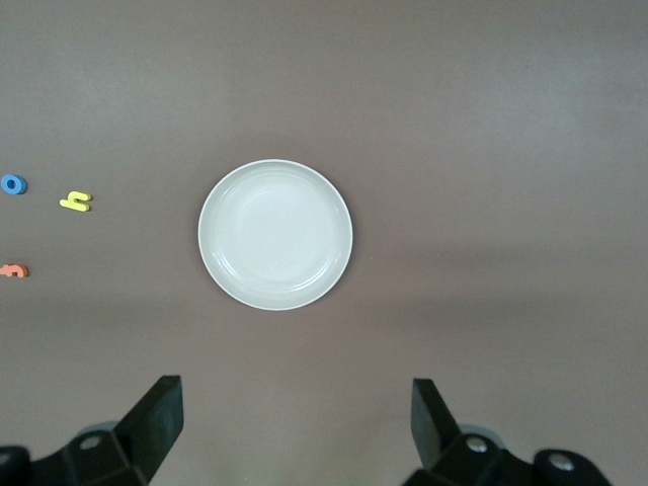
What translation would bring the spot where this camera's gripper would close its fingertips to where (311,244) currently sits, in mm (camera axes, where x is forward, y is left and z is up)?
(365, 10, 60)

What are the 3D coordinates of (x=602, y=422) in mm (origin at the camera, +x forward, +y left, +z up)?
(602, -429, -277)

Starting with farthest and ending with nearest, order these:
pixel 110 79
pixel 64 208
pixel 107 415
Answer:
pixel 107 415 → pixel 64 208 → pixel 110 79

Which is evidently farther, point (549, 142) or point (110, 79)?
point (549, 142)

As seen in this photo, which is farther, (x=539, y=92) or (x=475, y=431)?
(x=475, y=431)

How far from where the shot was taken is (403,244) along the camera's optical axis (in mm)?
537

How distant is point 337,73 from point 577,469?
0.48 m

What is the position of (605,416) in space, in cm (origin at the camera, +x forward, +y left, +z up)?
(60.0, -43.2, -26.6)

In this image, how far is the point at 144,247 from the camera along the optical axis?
1.730 ft

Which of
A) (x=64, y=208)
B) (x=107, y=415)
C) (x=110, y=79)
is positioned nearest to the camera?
(x=110, y=79)

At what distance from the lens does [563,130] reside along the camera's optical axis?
20.14 inches

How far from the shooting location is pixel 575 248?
1.789 feet

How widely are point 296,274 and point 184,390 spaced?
0.798 ft

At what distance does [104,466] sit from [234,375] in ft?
1.64

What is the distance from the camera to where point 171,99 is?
489 mm

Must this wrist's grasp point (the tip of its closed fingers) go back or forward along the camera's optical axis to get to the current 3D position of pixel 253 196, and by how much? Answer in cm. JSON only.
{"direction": "forward", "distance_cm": 34.9}

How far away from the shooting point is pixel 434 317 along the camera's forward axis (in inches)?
22.06

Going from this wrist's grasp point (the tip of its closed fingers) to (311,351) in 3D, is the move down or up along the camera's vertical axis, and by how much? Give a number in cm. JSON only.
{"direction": "down", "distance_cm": 9.5}

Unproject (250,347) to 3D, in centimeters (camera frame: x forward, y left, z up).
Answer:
(56.2, 10.9, -14.8)

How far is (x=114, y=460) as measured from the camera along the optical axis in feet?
0.33

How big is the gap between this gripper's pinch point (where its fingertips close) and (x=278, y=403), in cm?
45.8

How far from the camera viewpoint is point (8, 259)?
524 millimetres

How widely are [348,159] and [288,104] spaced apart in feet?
0.34

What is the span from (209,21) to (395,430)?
621 mm

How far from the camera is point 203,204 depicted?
0.52m

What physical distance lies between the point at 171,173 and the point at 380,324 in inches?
13.79

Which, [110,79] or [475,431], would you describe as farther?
[475,431]
